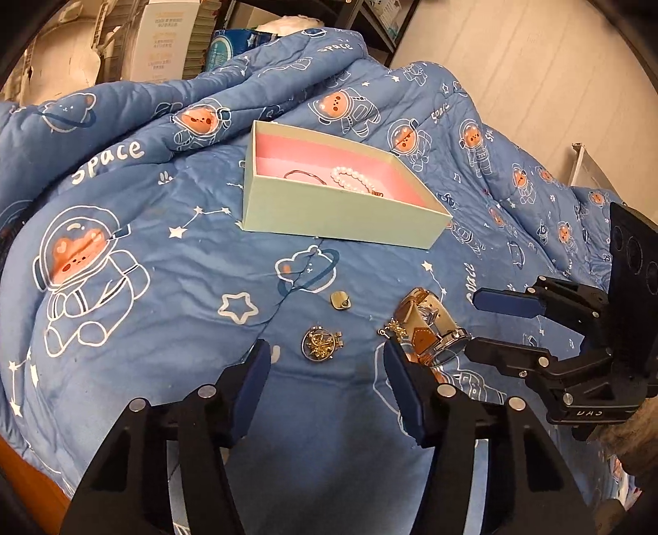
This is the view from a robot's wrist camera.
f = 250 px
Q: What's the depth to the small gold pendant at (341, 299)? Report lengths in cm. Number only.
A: 17.3
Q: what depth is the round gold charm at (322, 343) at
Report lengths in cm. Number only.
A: 14.1
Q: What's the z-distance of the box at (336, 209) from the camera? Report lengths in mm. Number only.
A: 195
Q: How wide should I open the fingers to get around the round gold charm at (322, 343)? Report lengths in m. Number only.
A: 0.020
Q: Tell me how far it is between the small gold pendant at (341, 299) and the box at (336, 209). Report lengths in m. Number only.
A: 0.072
